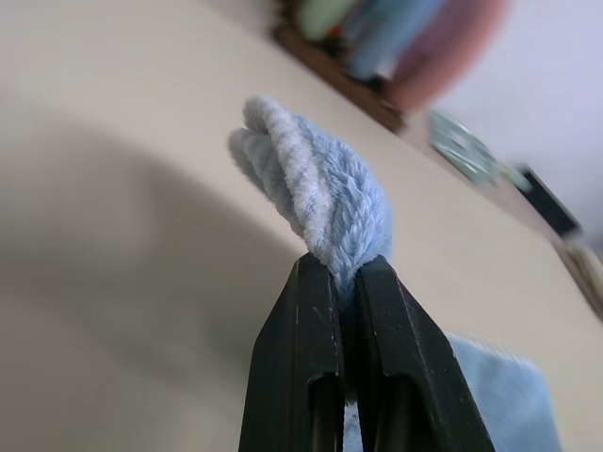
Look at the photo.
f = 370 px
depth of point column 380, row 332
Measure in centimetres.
6.3 cm
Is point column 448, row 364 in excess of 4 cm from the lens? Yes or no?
yes
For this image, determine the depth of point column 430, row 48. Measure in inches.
16.1 in
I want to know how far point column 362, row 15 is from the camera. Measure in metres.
0.408 m
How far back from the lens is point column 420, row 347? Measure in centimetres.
6.2 cm
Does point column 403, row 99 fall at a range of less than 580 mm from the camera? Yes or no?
yes
